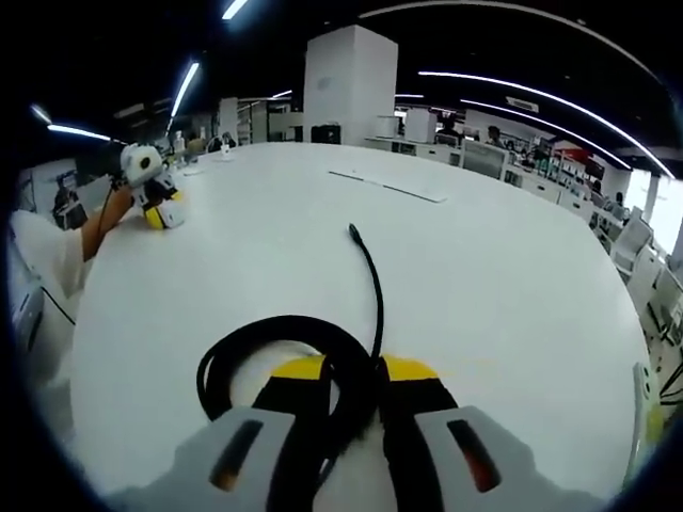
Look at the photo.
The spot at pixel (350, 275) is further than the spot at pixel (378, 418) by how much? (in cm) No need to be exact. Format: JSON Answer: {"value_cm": 10}
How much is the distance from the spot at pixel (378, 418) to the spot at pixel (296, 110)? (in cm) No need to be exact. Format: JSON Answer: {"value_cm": 443}
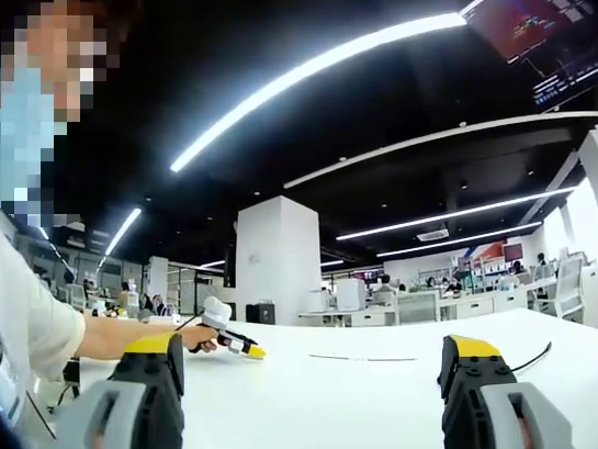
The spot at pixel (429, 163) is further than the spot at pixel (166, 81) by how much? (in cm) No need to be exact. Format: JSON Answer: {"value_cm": 129}
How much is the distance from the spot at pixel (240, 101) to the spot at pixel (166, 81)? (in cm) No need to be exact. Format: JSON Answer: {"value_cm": 91}
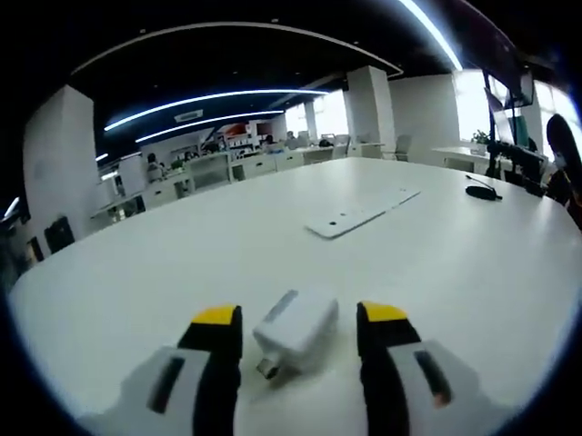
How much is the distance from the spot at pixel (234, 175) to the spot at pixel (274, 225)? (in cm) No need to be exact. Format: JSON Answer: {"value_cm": 192}
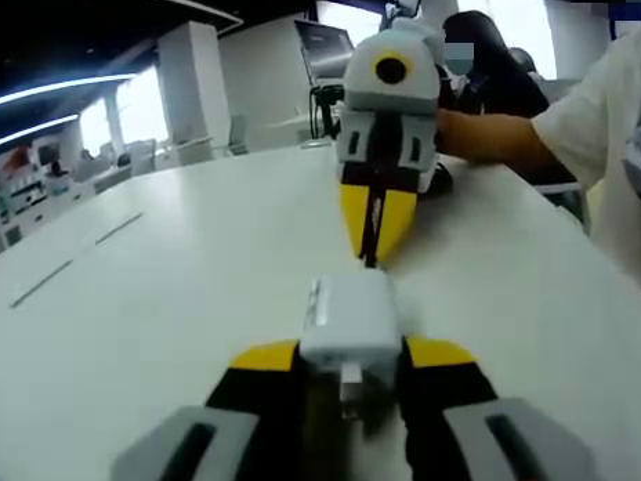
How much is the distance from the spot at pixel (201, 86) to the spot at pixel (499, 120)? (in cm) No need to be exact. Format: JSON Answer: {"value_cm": 432}
